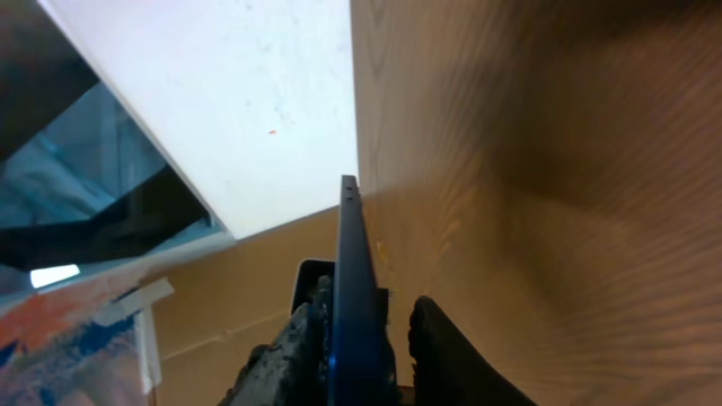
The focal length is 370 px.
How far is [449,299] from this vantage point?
54.1cm

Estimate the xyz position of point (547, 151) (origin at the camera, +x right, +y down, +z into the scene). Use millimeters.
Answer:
(124, -32, 237)

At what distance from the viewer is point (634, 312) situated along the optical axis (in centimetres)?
20.9

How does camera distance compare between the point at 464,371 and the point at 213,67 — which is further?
the point at 213,67

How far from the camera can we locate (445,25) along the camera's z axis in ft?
1.005

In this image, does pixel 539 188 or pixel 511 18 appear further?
pixel 539 188

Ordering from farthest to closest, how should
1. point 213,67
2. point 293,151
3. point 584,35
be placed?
point 293,151
point 213,67
point 584,35

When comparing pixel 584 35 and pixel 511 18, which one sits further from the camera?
pixel 511 18

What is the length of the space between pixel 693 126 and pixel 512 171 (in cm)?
13.6

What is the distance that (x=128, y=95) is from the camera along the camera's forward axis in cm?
57.1

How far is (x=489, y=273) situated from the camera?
0.382 m

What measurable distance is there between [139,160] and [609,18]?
855mm

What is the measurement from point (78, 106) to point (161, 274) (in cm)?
61.9

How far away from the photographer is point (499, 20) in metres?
0.240

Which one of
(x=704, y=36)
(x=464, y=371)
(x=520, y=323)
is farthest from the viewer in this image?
(x=520, y=323)

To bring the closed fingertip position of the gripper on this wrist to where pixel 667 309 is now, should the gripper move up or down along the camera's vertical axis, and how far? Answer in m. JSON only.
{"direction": "down", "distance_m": 0.021}

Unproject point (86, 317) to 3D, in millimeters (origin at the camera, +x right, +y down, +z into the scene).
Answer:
(-807, 345, 1078)

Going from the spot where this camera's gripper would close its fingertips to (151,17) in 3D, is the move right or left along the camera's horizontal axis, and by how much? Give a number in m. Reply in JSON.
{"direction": "left", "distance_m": 0.268}

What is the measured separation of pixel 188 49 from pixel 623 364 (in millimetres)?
602

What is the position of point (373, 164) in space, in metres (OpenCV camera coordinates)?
(0.033, -0.075, 0.742)

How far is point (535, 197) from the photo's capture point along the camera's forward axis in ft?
0.869

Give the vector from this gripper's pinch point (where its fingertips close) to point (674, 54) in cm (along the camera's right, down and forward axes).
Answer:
(12.8, -9.4, 5.2)

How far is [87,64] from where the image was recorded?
1.792 ft

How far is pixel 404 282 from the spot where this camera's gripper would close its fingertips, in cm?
75.4

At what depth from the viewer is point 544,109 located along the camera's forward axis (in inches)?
8.95

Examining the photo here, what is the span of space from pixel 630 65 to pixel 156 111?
64.9 centimetres

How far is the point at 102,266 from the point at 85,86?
30.17 inches
